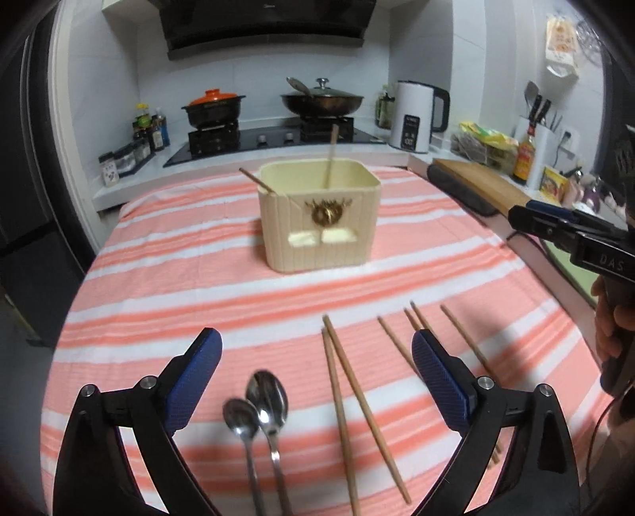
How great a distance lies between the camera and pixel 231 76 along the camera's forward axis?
84.1 cm

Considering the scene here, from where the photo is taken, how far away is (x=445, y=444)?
16.4 centimetres

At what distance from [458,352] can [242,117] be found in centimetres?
121.7

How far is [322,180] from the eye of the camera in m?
0.392

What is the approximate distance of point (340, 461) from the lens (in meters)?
0.165

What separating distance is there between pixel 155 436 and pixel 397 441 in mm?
216

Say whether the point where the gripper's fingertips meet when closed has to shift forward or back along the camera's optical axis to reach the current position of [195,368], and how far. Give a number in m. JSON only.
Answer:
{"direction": "back", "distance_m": 0.048}

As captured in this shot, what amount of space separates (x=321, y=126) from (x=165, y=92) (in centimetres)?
78.6

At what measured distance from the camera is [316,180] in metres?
0.390

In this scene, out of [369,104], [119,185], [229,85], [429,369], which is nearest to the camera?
[429,369]

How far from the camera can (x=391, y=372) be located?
234 millimetres

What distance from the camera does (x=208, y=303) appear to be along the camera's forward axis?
0.995ft

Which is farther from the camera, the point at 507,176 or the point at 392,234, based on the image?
the point at 507,176

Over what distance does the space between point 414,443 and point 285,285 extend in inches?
9.97

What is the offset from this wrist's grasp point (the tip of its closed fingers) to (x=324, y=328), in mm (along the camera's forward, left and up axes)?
(148, -11, -42)

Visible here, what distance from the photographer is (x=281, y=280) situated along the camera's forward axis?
0.341 metres

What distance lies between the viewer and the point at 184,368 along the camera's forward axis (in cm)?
7.7

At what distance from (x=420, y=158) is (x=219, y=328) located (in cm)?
70.2

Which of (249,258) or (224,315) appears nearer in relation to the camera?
(224,315)

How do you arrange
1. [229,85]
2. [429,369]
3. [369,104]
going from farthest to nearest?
[369,104] > [229,85] > [429,369]

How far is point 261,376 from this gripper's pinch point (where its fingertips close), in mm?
118

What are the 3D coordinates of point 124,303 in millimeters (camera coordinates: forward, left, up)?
(289, 292, -63)

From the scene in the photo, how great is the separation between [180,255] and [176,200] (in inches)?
9.69

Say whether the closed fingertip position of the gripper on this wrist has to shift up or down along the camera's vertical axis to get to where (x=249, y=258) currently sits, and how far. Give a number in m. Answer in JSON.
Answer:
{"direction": "up", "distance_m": 0.041}

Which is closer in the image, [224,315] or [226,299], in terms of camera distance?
[224,315]

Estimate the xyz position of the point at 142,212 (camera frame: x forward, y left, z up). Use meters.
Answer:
(0.505, 0.441, 0.129)

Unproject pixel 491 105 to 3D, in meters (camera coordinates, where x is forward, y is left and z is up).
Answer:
(0.634, -0.704, 0.626)
